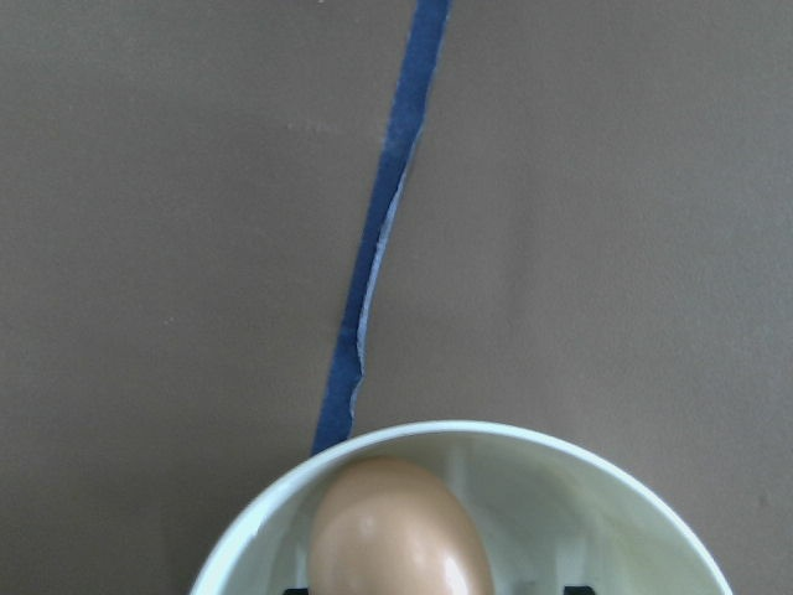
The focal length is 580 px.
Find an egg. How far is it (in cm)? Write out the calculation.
Location: (392, 533)
Edge pixels: (312, 526), (475, 526)
Size in pixels = 475 - 312 = 163 px
Actual size ≈ 4.0 cm
Depth = focal length * actual size / size in pixels = 580 * 4.0 / 163 = 14.2 cm
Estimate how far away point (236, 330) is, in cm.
17.1
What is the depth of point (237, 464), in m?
0.170
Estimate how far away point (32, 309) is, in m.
0.175
